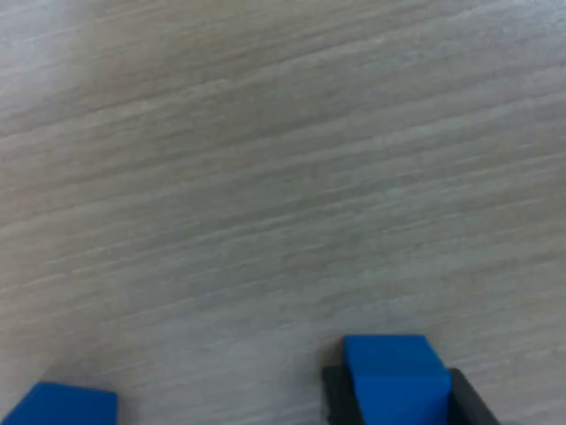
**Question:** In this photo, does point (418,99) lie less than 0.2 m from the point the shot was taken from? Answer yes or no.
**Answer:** Yes.

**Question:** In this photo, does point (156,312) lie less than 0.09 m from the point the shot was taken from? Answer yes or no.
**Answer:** No.

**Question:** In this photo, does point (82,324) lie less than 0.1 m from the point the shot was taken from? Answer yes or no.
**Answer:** No.

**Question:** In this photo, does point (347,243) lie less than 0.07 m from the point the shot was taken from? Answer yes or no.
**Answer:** No.

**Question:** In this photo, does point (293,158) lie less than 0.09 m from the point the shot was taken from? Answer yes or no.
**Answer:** No.

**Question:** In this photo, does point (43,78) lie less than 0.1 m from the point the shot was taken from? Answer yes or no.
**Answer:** No.

